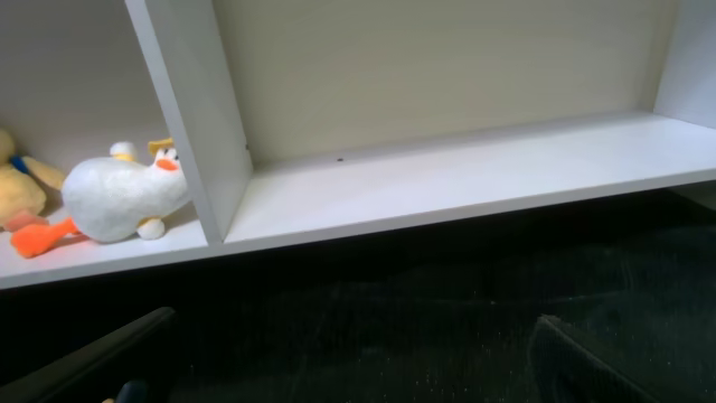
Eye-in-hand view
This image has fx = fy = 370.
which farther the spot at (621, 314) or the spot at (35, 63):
The spot at (35, 63)
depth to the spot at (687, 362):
10.4 inches
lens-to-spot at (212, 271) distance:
16.9 inches
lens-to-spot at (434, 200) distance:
13.0 inches
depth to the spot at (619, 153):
14.7 inches
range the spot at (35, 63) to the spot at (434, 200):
16.1 inches
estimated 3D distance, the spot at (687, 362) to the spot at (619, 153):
8.0 inches
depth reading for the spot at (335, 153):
17.6 inches
